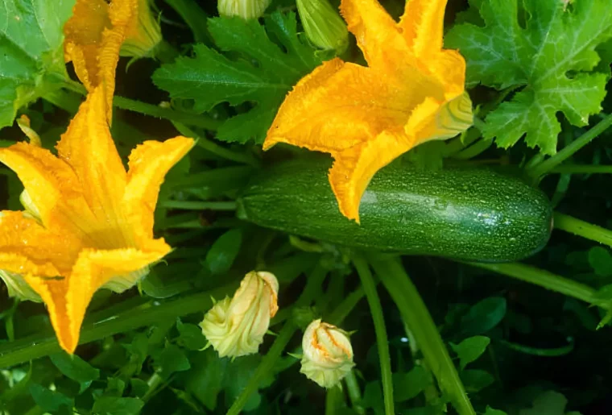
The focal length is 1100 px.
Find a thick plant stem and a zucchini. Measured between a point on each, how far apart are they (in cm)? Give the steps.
Thick plant stem: pixel (543, 280), depth ≈ 74.8 cm
Zucchini: pixel (407, 209), depth ≈ 71.3 cm
Gap in the image plane ≈ 10.6 cm
Depth gap = 74.8 − 71.3 = 3.5 cm
Total distance = √(gap in the image plane² + depth gap²) = √(10.6² + 3.5²) = 11.2 cm
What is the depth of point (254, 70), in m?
0.70
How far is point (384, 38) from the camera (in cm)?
61.9
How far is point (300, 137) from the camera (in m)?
0.63
